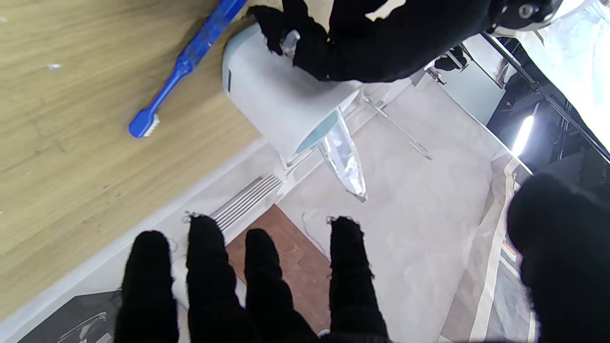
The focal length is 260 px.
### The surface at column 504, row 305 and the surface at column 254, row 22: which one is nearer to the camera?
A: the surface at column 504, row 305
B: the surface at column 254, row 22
B

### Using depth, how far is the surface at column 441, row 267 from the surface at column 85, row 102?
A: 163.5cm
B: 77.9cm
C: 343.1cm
B

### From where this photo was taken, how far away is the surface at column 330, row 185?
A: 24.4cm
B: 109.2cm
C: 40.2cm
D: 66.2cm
D

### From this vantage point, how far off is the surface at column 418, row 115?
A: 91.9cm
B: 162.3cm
A

